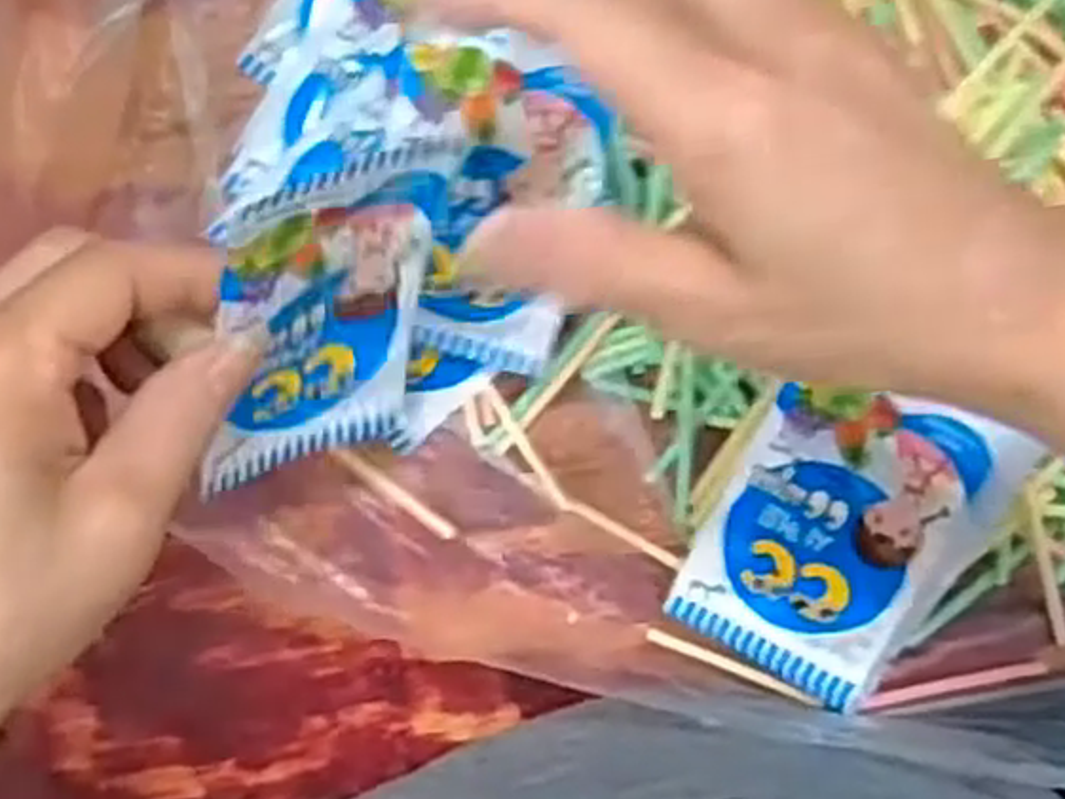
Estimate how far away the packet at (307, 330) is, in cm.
34.9
